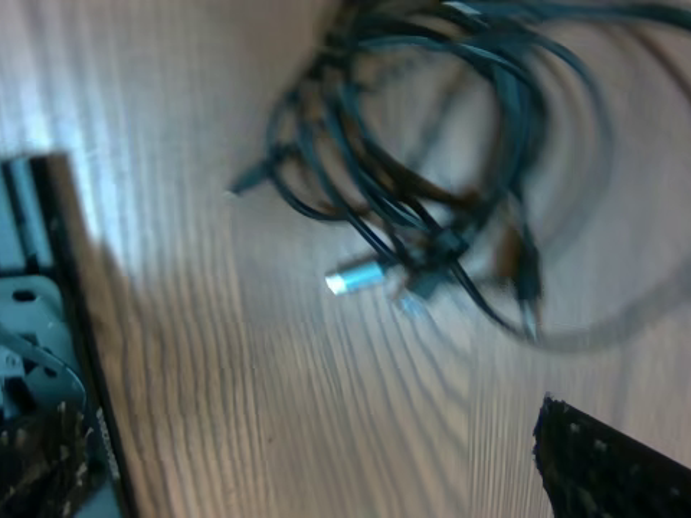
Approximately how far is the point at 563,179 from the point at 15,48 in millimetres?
266

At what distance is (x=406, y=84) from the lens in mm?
219

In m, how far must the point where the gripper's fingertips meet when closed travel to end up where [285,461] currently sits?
0.203

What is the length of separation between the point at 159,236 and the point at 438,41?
0.162m

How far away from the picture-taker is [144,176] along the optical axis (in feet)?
0.728

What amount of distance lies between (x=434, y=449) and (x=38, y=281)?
23.2 centimetres

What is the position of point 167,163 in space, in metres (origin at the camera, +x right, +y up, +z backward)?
(-0.086, 0.046, -0.221)

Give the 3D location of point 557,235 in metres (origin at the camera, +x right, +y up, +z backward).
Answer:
(0.108, 0.012, -0.245)

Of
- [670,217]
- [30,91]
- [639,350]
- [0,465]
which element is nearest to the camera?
[0,465]

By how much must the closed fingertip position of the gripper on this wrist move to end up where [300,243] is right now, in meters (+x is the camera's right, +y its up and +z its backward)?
(-0.016, 0.042, -0.143)

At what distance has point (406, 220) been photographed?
237mm

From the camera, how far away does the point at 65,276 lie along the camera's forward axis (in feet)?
0.690

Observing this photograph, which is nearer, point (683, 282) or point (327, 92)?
point (327, 92)

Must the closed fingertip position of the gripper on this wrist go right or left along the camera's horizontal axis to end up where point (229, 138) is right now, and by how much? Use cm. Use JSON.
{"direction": "left", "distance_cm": 4.8}

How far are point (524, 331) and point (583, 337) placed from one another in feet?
0.110

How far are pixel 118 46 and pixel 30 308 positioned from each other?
0.129 meters

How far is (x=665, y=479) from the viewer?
0.067 metres

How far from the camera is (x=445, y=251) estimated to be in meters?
0.242

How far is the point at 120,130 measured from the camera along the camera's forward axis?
0.705 feet

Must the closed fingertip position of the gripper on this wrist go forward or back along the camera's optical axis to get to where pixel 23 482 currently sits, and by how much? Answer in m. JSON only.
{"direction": "back", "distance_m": 0.019}

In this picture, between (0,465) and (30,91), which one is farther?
(30,91)

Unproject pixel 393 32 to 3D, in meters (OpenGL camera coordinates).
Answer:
(0.021, 0.102, -0.211)

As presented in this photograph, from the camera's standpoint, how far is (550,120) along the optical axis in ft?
0.749

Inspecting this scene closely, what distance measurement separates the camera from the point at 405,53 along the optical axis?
0.214 metres

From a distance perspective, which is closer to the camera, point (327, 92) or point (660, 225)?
point (327, 92)

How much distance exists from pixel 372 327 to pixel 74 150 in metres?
0.174

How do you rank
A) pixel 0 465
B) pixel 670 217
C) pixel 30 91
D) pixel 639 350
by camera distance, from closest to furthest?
pixel 0 465
pixel 30 91
pixel 670 217
pixel 639 350
